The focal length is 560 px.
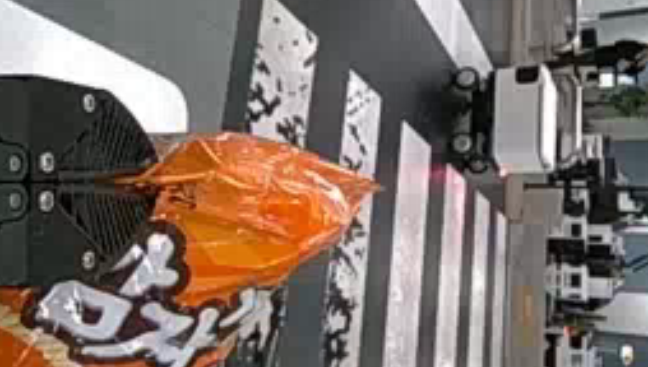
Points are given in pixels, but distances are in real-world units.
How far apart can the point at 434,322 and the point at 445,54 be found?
193.8cm

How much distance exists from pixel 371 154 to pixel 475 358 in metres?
2.765

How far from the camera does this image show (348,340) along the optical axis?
262.9 cm

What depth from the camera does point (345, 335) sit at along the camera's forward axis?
261.2 centimetres

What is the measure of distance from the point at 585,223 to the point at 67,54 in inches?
352.86

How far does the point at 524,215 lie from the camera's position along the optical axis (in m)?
6.208

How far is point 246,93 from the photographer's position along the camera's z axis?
1.948m

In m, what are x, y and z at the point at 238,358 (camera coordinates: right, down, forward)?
(-0.291, 0.597, 1.892)

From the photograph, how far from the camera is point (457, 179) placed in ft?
14.393

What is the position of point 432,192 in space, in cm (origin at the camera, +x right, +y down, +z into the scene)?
(74.0, 6.1, 377.5)

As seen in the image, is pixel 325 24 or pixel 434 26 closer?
pixel 325 24

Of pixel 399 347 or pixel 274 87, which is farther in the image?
pixel 399 347

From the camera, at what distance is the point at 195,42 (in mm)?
1735

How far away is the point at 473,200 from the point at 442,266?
39.23 inches

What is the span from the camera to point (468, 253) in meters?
4.621

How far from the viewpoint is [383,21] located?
3.064 meters

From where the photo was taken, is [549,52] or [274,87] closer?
[274,87]
